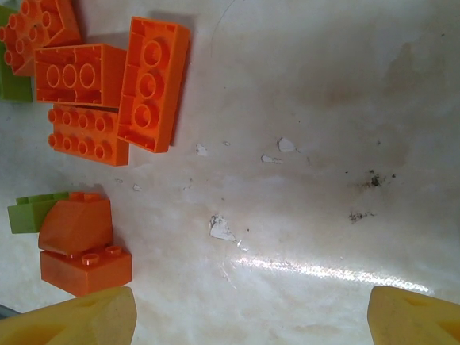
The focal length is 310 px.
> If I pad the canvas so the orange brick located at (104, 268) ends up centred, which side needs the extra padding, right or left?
left
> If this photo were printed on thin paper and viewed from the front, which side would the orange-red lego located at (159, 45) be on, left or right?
left
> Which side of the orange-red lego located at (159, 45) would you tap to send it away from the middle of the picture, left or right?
right
